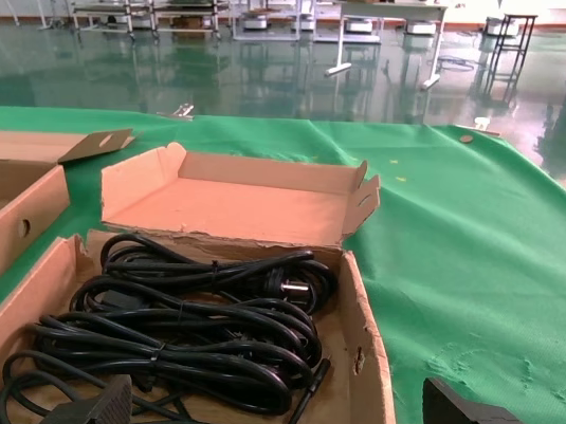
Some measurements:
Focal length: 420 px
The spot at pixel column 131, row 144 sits 0.629 metres from the camera.
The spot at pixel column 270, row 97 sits 3.149 metres from the camera.
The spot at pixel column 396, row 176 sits 0.550 metres from the camera.
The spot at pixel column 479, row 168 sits 0.573 metres from the camera.
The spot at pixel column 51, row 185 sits 0.432 metres from the camera.
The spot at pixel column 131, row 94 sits 3.279 metres from the camera.
